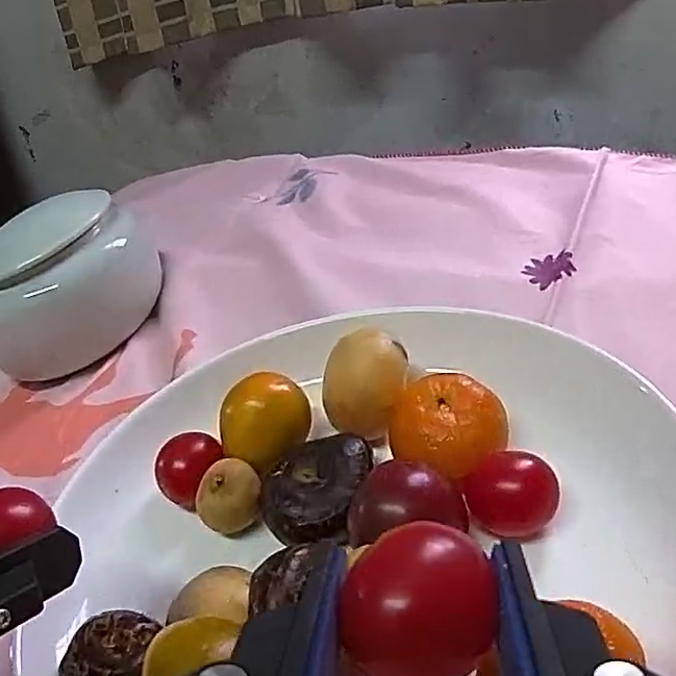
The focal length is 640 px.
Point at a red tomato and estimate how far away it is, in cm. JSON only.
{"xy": [417, 602], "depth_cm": 10.3}
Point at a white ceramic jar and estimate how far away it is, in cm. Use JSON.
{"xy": [64, 282], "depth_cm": 32.7}
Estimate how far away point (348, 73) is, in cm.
88.4
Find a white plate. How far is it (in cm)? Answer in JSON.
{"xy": [642, 536], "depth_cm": 20.8}
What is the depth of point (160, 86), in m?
0.982
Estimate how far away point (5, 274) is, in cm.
31.3
